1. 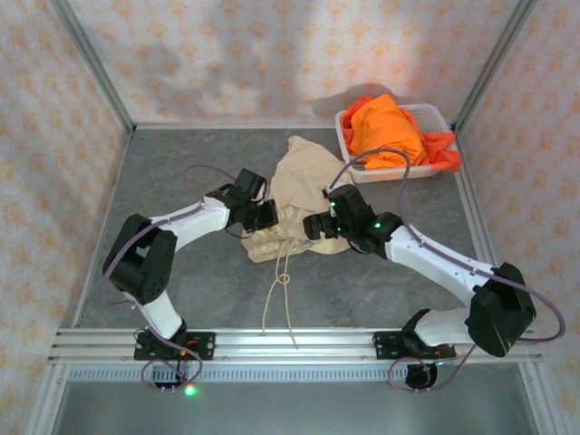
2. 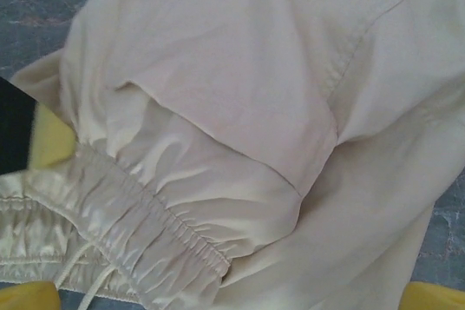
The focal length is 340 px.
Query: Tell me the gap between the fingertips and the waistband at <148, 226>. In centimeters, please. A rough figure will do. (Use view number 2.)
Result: 11 cm
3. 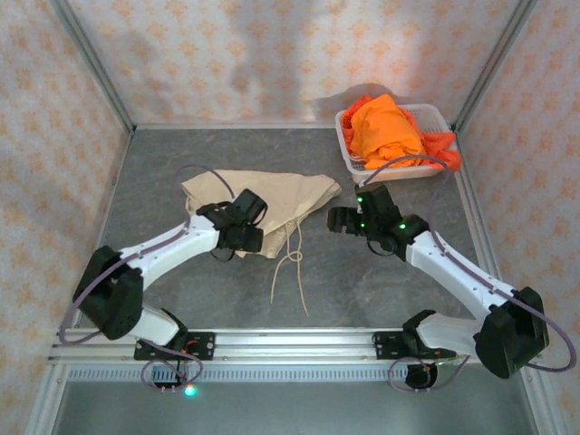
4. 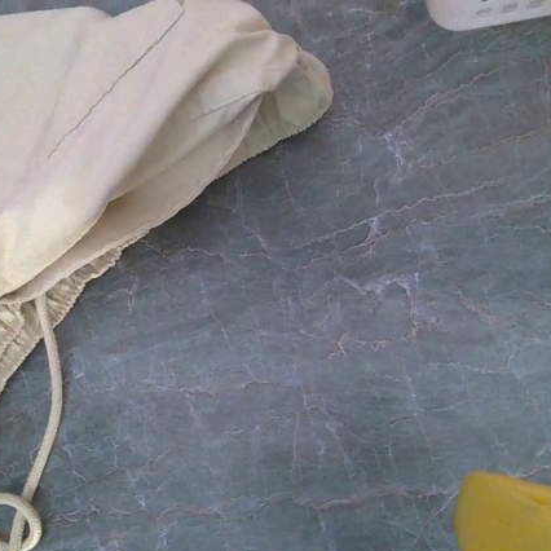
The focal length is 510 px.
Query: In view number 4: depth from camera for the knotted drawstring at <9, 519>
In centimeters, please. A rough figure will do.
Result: 25 cm
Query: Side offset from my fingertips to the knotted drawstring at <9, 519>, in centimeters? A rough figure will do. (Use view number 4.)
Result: left 10 cm
